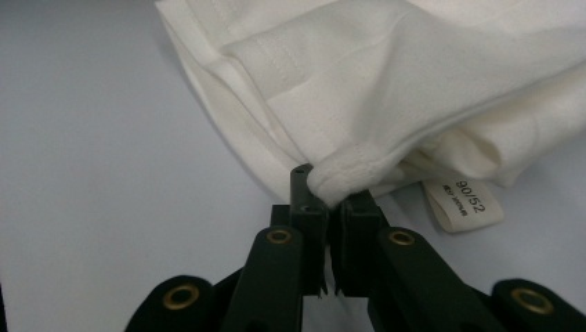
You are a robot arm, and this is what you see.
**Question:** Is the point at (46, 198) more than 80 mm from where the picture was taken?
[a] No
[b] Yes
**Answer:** b

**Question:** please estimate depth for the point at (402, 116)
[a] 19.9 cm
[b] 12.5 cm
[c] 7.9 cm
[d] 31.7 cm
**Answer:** c

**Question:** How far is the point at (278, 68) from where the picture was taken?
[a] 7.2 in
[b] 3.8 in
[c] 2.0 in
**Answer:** b

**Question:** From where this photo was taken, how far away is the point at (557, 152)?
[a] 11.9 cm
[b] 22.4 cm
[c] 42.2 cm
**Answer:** a

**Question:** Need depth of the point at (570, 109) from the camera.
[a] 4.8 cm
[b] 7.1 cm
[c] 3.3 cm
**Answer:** b

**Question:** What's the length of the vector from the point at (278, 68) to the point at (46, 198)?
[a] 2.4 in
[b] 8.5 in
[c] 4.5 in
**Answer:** c

